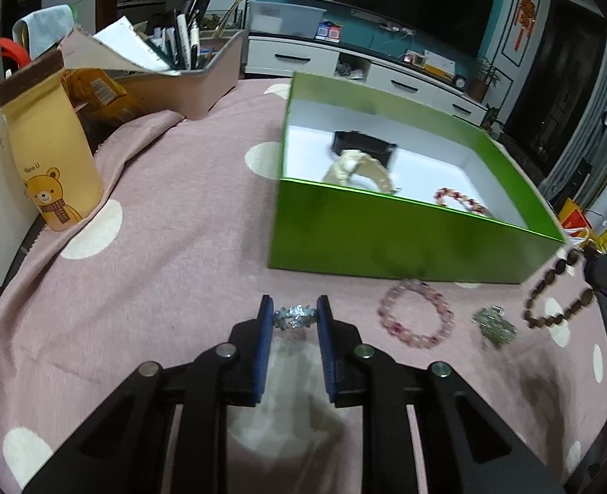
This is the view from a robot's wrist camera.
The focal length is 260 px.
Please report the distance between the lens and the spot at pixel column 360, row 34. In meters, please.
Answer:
approximately 1.417 m
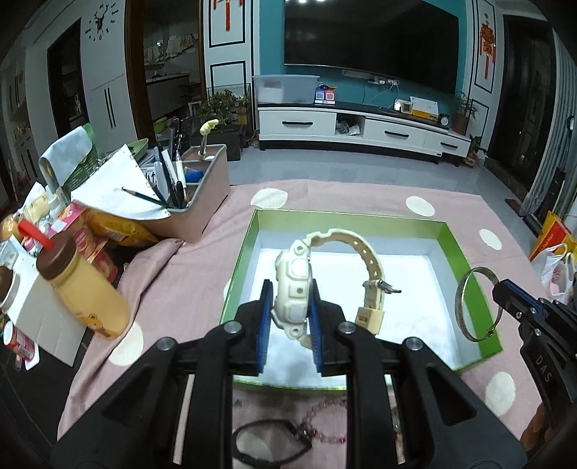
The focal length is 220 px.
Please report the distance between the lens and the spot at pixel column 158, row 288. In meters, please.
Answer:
approximately 0.265 m
